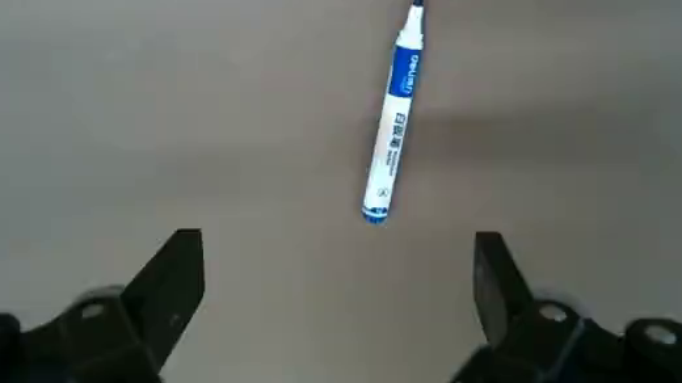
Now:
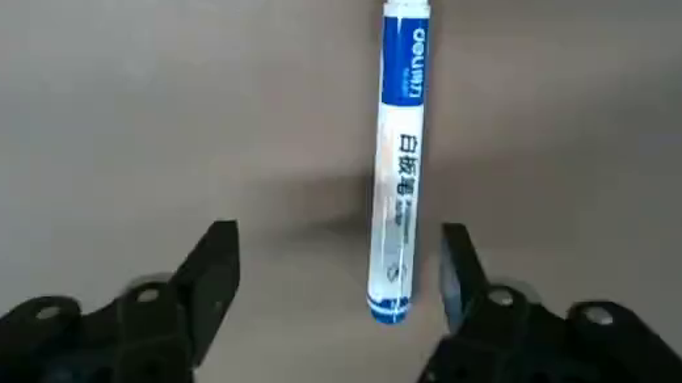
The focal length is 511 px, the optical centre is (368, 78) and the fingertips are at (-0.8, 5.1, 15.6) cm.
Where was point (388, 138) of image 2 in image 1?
[389, 114]
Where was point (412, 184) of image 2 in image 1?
[399, 142]
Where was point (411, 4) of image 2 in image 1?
[412, 40]
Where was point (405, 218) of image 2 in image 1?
[392, 161]
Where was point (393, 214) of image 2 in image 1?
[385, 158]
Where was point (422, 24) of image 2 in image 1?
[417, 52]
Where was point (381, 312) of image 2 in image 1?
[369, 214]
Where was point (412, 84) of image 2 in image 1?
[407, 85]
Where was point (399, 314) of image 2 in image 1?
[381, 217]
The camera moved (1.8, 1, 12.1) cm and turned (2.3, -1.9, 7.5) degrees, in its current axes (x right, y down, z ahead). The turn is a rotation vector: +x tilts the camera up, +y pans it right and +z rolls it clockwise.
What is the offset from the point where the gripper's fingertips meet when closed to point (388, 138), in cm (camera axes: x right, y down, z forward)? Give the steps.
Same point in image 1: (389, 114)
Lens distortion: small
Without the rotation = (389, 114) rotated by (-2.3, 1.9, -7.5) degrees = (412, 131)
Parallax in x = 412 - 388 = 24 px
Pixels from centre = 412 - 368 = 44 px
Depth = (focal length * move right - pixels from centre * move ahead) / parallax = (511 * 1.8 - 44 * 12.1) / 24 = (919.8 - 532.4) / 24 = 387.4 / 24 = 16.1 cm
Right of the camera = (x - centre x) * depth / focal length = (388 - 368) * 16.1 / 511 = 0.6 cm
Down from the camera = (y - centre y) * depth / focal length = (138 - 78) * 16.1 / 511 = 1.9 cm
Offset = (right, down, depth) - fingertips = (0.6, 1.9, 16.1) - (-0.8, 5.1, 15.6) = (1.4, -3.2, 0.5) cm
Would closing now pinch that exact spot? no
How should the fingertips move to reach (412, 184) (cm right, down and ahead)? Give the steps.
Same point in image 1: (399, 142)
Lens distortion: small
Without the rotation = (399, 142) rotated by (-2.3, 1.9, -7.5) degrees = (426, 157)
Parallax in y = 157 - 184 = -27 px
Pixels from centre = 157 - 78 = 79 px
Depth = (focal length * move down - pixels from centre * move ahead) / parallax = (511 * 1 - 79 * 12.1) / (-27) = (511 - 955.9) / (-27) = -444.9 / (-27) = 16.5 cm
Right of the camera = (x - centre x) * depth / focal length = (412 - 368) * 16.5 / 511 = 1.4 cm
Down from the camera = (y - centre y) * depth / focal length = (184 - 78) * 16.5 / 511 = 3.4 cm
Offset = (right, down, depth) - fingertips = (1.4, 3.4, 16.5) - (-0.8, 5.1, 15.6) = (2.2, -1.7, 0.9) cm
Would closing now pinch that exact spot? maybe
